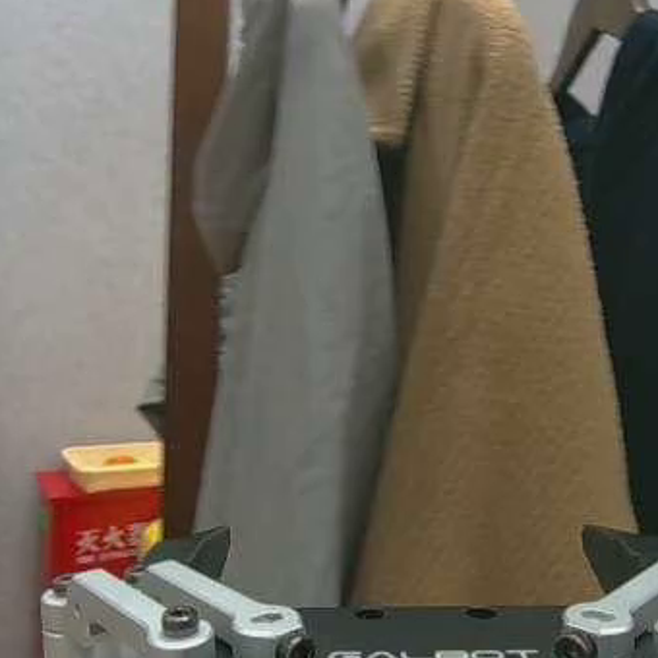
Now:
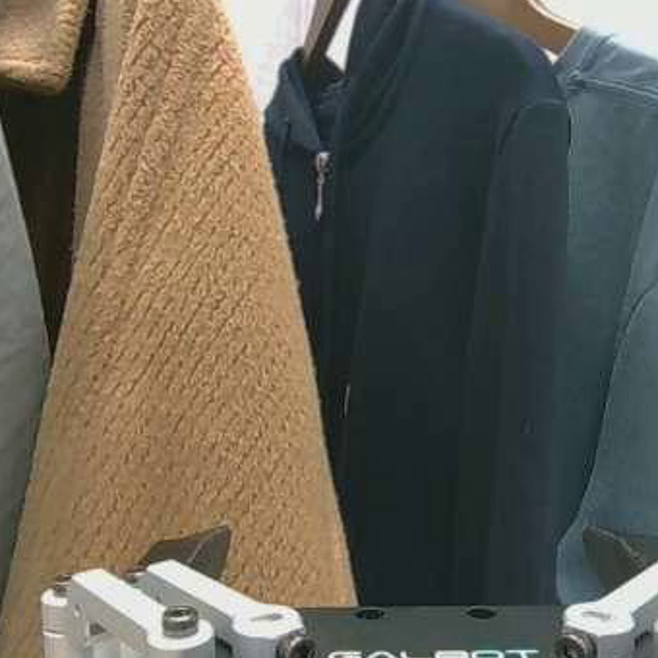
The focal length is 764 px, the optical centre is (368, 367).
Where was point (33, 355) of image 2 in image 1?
[389, 355]
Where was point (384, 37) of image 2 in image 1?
[645, 83]
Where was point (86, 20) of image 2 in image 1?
[417, 91]
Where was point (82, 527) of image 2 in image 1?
[436, 489]
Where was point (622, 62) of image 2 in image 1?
out of view
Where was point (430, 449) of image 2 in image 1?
out of view
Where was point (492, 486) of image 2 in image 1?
out of view
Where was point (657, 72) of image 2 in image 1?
out of view
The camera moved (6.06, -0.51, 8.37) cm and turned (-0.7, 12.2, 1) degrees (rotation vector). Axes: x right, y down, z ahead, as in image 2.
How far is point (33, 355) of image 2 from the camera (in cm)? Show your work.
Match in image 1: (389, 355)
Lens distortion: small
Without the rotation = (389, 355) rotated by (0.7, -12.2, -1) degrees = (224, 346)
Shift in x = 224 - 33 = 191 px
Pixels from centre = 224 - 368 = -144 px
Depth = (focal length × move right - pixels from centre × move ahead) / shift = (764 × 6.06 - (-144) × 8.37) / 191 = (4629.84 - (-1205.28)) / 191 = 5835.12 / 191 = 30.6 cm
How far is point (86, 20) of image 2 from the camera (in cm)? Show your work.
Match in image 1: (417, 91)
Lens distortion: small
Without the rotation = (417, 91) rotated by (0.7, -12.2, -1) degrees = (248, 78)
Shift in x = 248 - 86 = 162 px
Pixels from centre = 248 - 368 = -120 px
Depth = (focal length × move right - pixels from centre × move ahead) / shift = (764 × 6.06 - (-120) × 8.37) / 162 = (4629.84 - (-1004.4)) / 162 = 5634.24 / 162 = 34.8 cm
